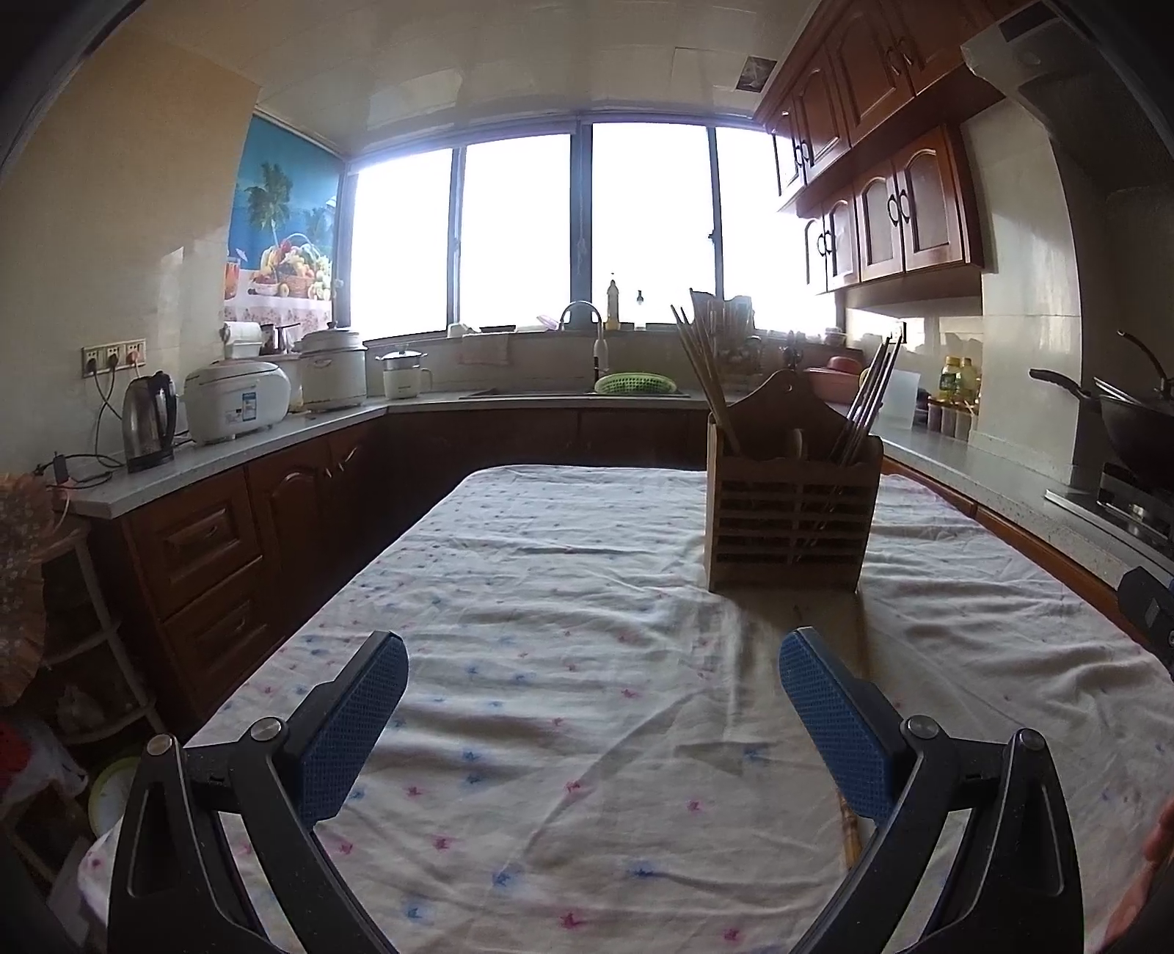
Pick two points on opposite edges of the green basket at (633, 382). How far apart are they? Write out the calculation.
Actual size ~ 28.5 cm
Edges: (595, 384), (675, 384)
Size in the image = 675 - 595 = 80 px
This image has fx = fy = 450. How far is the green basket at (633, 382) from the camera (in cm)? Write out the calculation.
Distance = focal length * actual size / size in the image = 450 * 28.5 / 80 = 160.3 cm
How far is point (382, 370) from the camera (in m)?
1.84
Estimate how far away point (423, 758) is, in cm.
19.7
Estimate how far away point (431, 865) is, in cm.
13.7
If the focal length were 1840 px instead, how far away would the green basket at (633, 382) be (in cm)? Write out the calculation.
Distance = focal length * actual size / size in the image = 1840 * 28.5 / 80 = 655.5 cm
